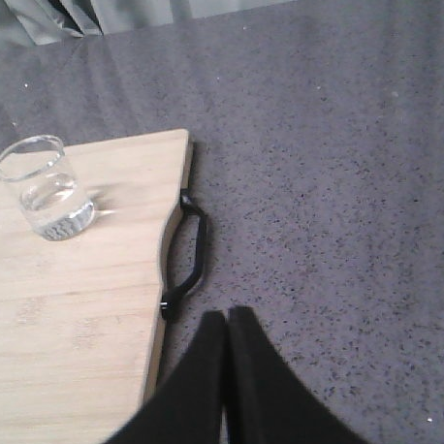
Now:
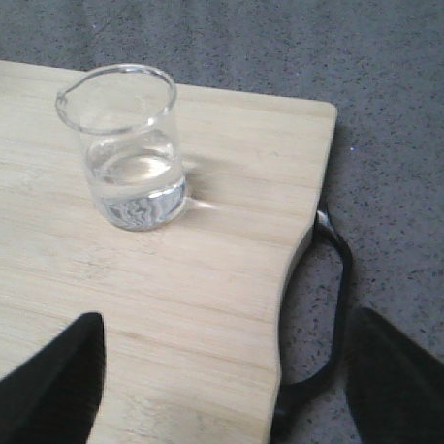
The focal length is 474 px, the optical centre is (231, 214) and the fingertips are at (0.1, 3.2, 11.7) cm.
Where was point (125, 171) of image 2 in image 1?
[47, 202]
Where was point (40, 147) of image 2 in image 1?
out of view
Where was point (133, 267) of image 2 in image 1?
[66, 258]
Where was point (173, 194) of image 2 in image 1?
[84, 211]
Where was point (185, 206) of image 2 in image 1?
[95, 216]
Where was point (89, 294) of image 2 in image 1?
[41, 281]
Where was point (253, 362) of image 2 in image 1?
[146, 283]
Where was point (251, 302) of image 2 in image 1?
[142, 255]
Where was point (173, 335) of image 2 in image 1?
[96, 285]
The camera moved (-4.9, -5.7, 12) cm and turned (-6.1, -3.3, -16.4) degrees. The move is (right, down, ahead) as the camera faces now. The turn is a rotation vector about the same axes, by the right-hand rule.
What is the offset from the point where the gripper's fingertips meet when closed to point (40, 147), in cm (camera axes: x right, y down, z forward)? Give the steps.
Same point in image 1: out of view, so can't triangulate
Depth by eye ~ 26.8 cm
Right of the camera = (x - centre x) * depth / focal length = (40 - 231) * 26.8 / 474 = -10.8 cm
Down from the camera = (y - centre y) * depth / focal length = (147 - 214) * 26.8 / 474 = -3.8 cm
From the fingertips = (right, down, depth) - fingertips = (-10.8, -3.8, 26.8) - (0.1, 3.2, 11.7) = (-10.9, -7.0, 15.1) cm
Between the fingers? no
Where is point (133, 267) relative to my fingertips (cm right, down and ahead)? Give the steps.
Same point in image 1: (66, 258)
Lens distortion: small
With the camera's turn undone = (66, 258) rotated by (6.1, 3.3, 16.4) degrees = (97, 164)
Parallax in y = 164 - 267 = -103 px
Pixels from centre = 164 - 214 = -50 px
Depth = (focal length * move down - pixels from centre * move ahead) / parallax = (474 * (-5.7) - (-50) * 12) / (-103) = (-2701.8 - (-600)) / (-103) = -2101.8 / (-103) = 20.4 cm
Right of the camera = (x - centre x) * depth / focal length = (133 - 231) * 20.4 / 474 = -4.2 cm
Down from the camera = (y - centre y) * depth / focal length = (267 - 214) * 20.4 / 474 = 2.3 cm
From the fingertips = (right, down, depth) - fingertips = (-4.2, 2.3, 20.4) - (0.1, 3.2, 11.7) = (-4.3, -0.9, 8.7) cm
Between the fingers? no
